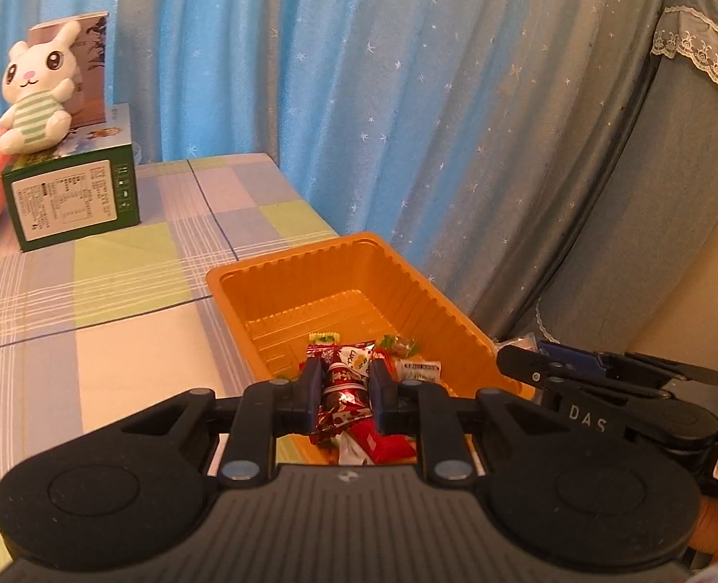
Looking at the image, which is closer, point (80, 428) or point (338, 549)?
point (338, 549)

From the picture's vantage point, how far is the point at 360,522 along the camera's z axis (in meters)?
0.049

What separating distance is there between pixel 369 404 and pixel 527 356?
11.7 cm

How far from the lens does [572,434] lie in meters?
0.067

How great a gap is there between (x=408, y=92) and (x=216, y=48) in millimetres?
448

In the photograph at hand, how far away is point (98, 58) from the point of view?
357 mm

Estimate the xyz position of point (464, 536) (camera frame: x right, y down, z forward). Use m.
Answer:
(0.016, 0.037, 0.045)

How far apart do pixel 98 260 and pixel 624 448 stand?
524 mm

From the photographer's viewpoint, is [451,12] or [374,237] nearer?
[374,237]

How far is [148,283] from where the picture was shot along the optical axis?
0.388 meters

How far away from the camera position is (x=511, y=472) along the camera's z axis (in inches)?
2.27

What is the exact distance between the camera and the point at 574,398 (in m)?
0.135

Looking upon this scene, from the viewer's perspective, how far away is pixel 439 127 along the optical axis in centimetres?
86.7

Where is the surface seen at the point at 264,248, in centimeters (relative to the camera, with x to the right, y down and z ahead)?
(-12.8, -5.8, 48.3)

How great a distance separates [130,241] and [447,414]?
49.4 cm

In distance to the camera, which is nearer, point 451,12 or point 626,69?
point 451,12

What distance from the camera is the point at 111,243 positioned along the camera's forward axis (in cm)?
41.8
